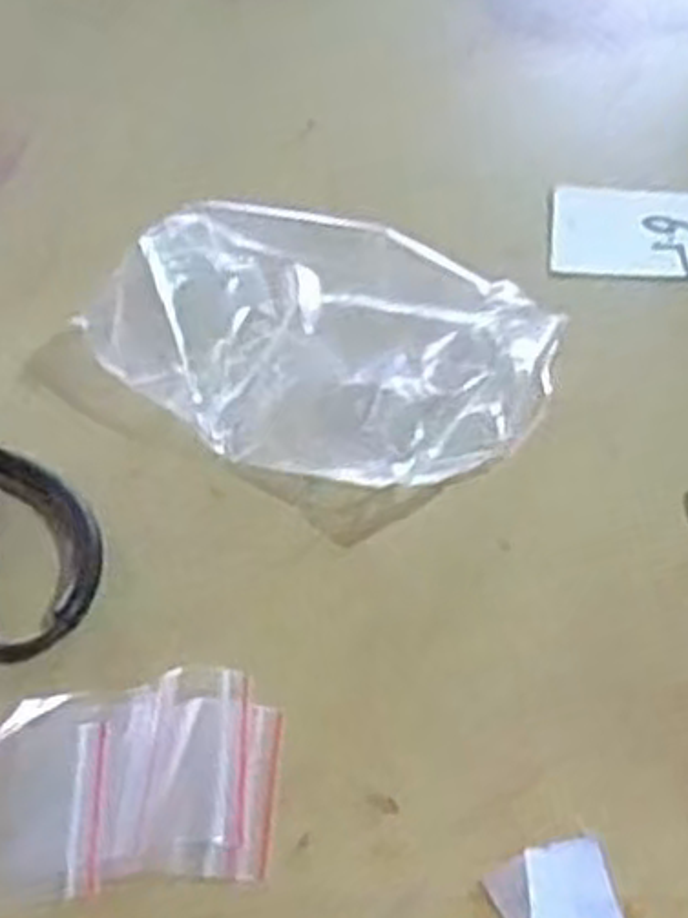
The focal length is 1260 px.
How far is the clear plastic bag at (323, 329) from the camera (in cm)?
48.7
